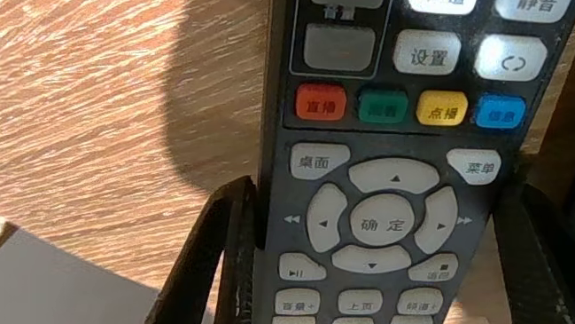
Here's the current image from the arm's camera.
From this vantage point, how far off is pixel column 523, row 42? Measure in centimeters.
8.5 cm.
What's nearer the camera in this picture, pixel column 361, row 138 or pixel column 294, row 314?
Pixel column 361, row 138.
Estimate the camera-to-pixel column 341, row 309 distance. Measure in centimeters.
12.0 cm.
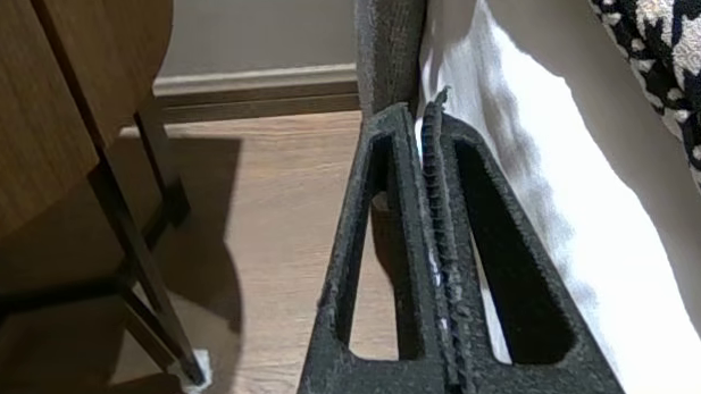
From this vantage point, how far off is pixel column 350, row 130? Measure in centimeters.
103.1 cm.
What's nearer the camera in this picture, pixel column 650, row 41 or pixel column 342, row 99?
Pixel column 650, row 41.
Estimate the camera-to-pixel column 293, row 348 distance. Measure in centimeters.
81.9 cm.
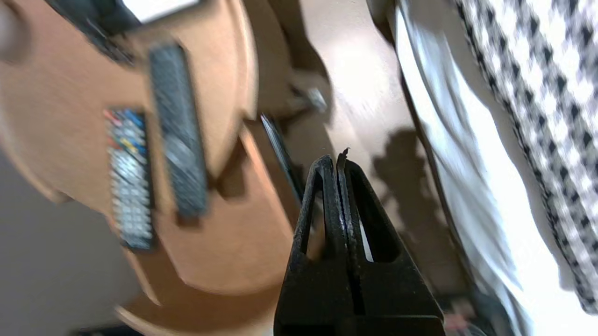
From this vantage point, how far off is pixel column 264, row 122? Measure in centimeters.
36.4 cm.
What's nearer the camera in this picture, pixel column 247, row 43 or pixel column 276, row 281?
Pixel column 247, row 43.
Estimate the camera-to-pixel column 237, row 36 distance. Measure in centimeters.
31.4 cm.
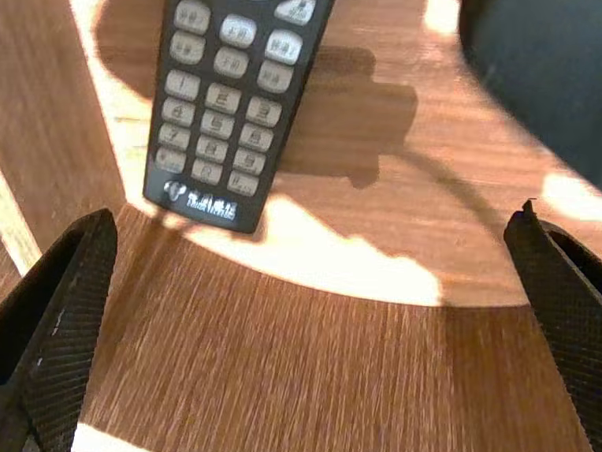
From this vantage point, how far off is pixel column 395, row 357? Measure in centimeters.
23.9 cm.
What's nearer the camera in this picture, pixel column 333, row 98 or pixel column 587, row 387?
Pixel column 587, row 387.
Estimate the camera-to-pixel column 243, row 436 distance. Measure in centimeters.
20.3 cm.
